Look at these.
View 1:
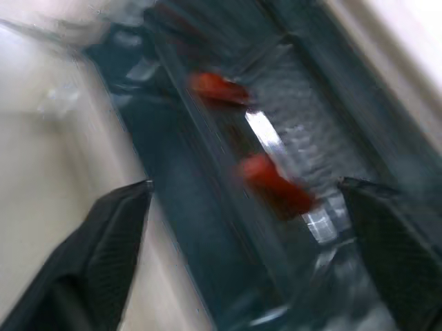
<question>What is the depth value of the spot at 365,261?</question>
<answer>about 8.2 cm</answer>
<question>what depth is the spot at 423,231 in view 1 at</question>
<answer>about 6.2 cm</answer>
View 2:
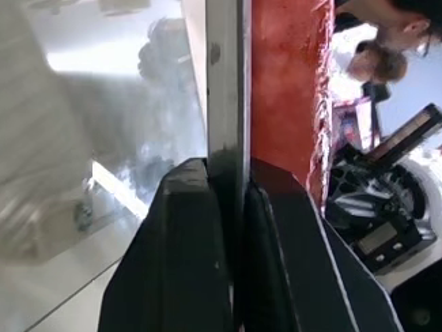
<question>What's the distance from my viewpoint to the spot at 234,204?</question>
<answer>about 8.0 cm</answer>
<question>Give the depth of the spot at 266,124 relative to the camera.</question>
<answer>about 10.6 cm</answer>
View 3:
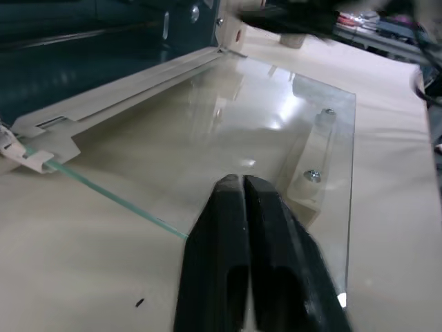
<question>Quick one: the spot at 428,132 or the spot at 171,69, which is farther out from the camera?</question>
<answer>the spot at 428,132</answer>
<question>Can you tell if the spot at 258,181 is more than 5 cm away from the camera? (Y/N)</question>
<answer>Y</answer>
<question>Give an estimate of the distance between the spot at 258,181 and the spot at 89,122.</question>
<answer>about 10.3 cm</answer>
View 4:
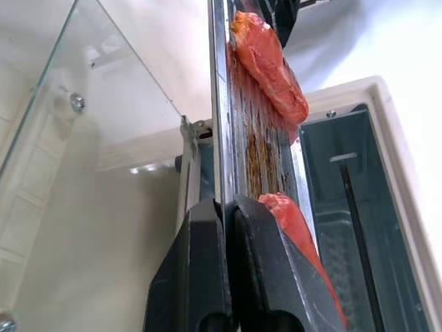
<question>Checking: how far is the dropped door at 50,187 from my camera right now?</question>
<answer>about 17.1 cm</answer>
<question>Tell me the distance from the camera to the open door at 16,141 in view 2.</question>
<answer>about 15.9 cm</answer>
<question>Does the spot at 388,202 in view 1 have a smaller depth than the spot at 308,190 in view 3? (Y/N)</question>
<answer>Y</answer>
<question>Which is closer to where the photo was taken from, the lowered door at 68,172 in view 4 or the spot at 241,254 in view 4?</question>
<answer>the spot at 241,254 in view 4</answer>
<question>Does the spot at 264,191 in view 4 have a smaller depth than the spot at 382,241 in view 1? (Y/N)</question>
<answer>N</answer>
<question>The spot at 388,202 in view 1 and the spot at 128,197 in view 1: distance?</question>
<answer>about 7.1 cm</answer>
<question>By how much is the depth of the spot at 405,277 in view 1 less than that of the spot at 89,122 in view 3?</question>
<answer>7.9 cm</answer>
